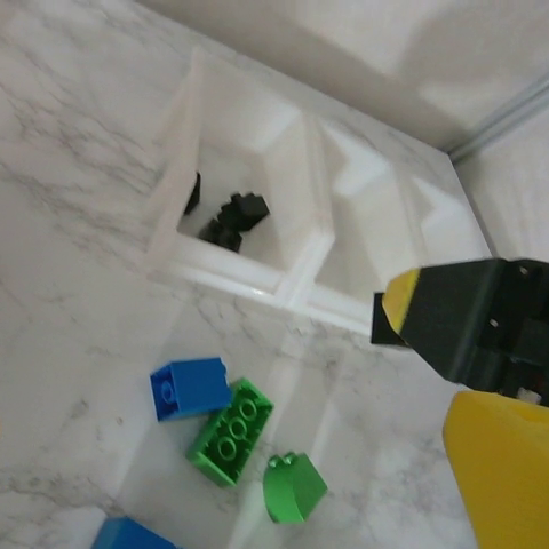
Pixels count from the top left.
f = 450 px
Operator: From the jaws, how far left or right is the blue lego located at (190, 387)?
Robot: It comes to 1.9 cm to the left.
Operator: Please tell me the depth of the blue lego located at (190, 387) as seen from the camera.
Robot: I'd say 27.6 cm.
